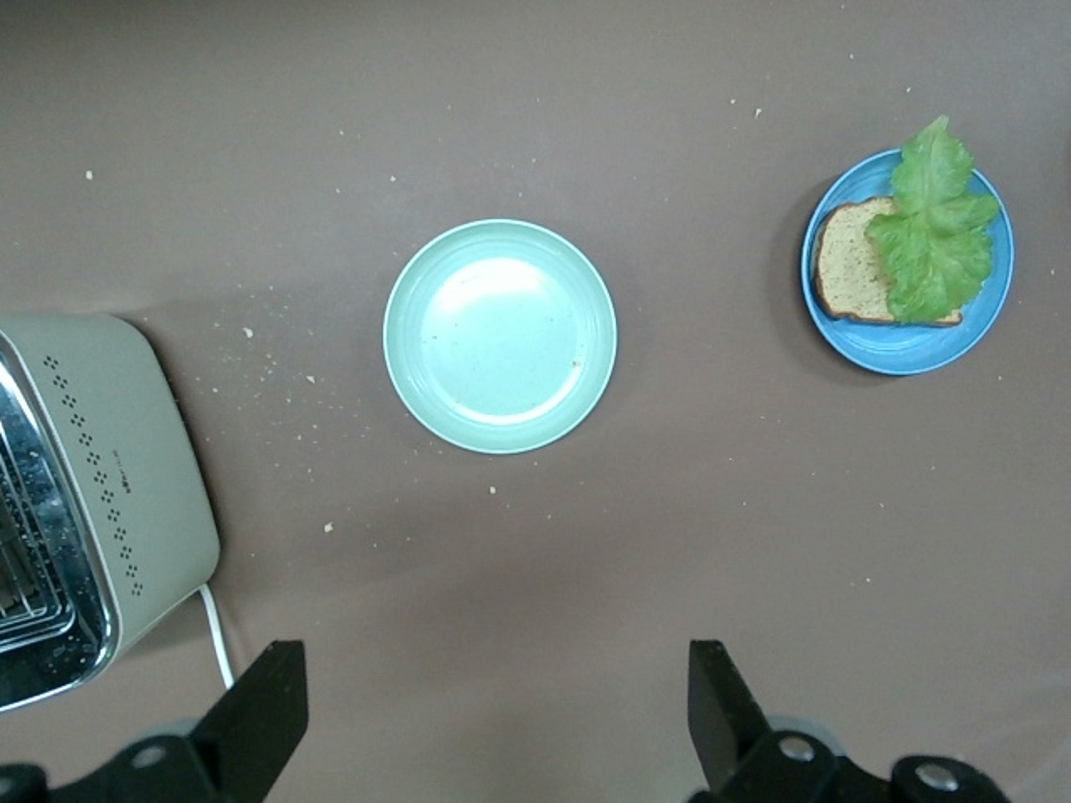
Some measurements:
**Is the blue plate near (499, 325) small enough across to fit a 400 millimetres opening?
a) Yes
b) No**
a) Yes

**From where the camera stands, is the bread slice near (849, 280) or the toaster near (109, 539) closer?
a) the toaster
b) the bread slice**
a) the toaster

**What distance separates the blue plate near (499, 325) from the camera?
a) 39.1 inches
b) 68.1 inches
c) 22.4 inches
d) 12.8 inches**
c) 22.4 inches

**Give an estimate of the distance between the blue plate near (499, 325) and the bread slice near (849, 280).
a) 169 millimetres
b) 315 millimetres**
b) 315 millimetres

